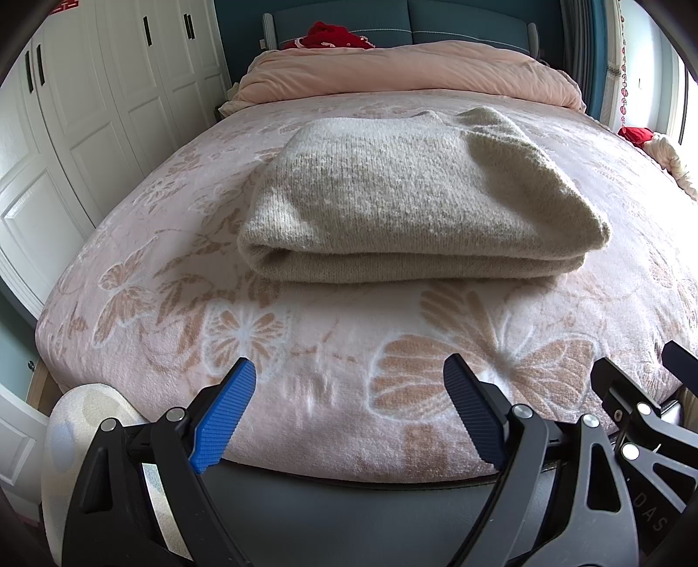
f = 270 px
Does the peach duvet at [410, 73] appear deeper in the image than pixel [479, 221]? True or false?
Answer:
true
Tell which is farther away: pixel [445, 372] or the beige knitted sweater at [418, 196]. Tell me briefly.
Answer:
The beige knitted sweater at [418, 196] sits farther back.
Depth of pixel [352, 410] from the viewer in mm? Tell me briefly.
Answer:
126 mm, roughly.
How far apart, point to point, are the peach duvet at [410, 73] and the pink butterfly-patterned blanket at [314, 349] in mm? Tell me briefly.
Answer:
I'd say 1020 mm.
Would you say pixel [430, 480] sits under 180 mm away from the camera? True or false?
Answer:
true
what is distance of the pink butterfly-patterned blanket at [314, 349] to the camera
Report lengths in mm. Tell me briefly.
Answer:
About 147 mm from the camera.
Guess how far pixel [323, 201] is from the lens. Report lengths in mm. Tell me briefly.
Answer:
154 mm or so.
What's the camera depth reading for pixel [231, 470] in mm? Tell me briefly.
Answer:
It's about 114 mm away.
